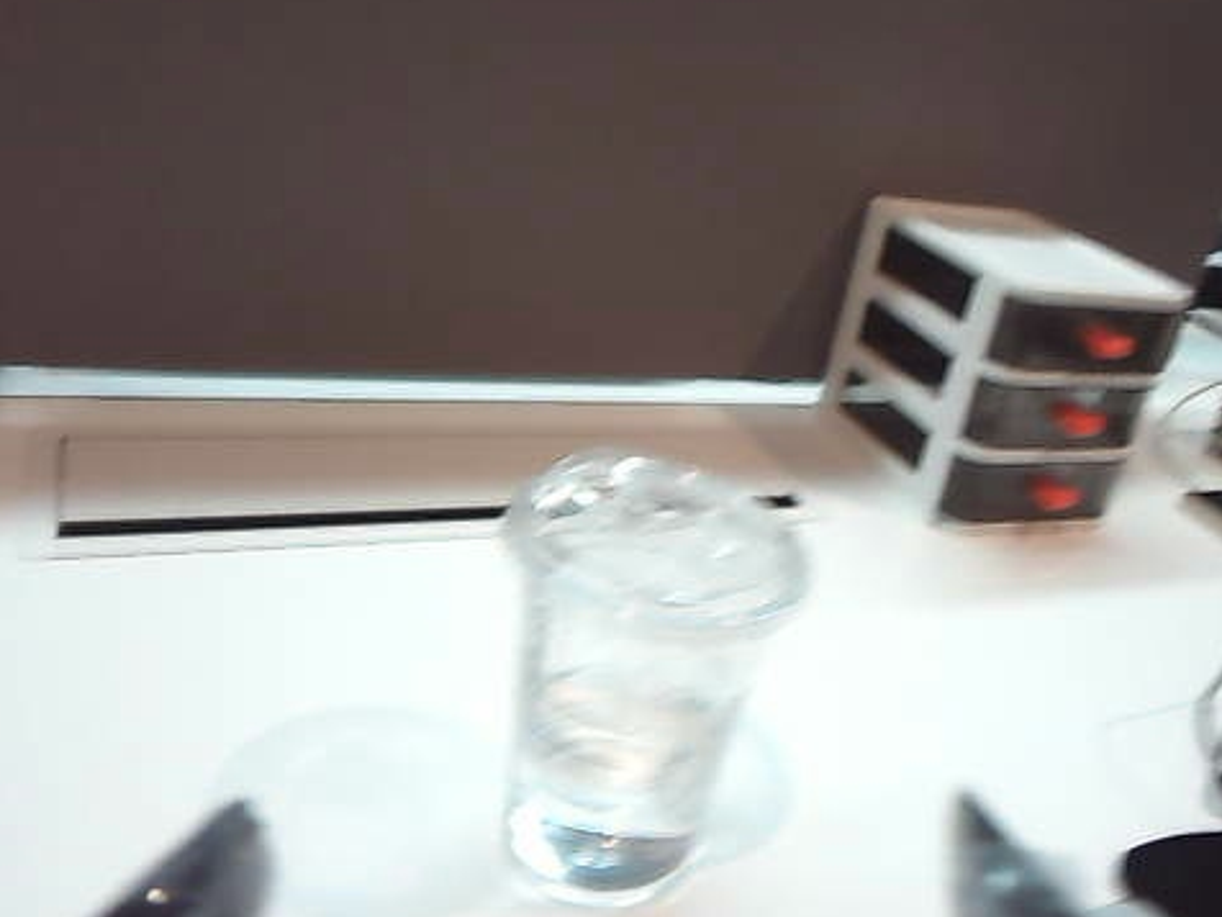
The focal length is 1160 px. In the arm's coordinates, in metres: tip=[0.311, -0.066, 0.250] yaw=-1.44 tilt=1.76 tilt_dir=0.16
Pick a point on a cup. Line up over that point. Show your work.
Cup: at (663, 576)
Going straight down, the gripper lands: below the picture
Offset right in the picture ~ 0.007 m
Offset up in the picture ~ 0.223 m
Picture right, in the arm's axes = (cos(yaw), sin(yaw)) = (cos(-1.44), sin(-1.44)) = (0.130, -0.991)
Picture up, in the arm's axes = (-sin(yaw), cos(yaw)) = (0.991, 0.130)
Move = offset right * picture right + offset up * picture up = 0.007 * (0.130, -0.991) + 0.223 * (0.991, 0.130) = (0.222, 0.022) m
Target = tip + move = (0.311, -0.066) + (0.222, 0.022) = (0.533, -0.044) m
Length of the move = sqrt(0.222**2 + 0.022**2) = 0.223 m
Lined up before the move (within 0.02 m)? 0.223 >= 0.02, so no
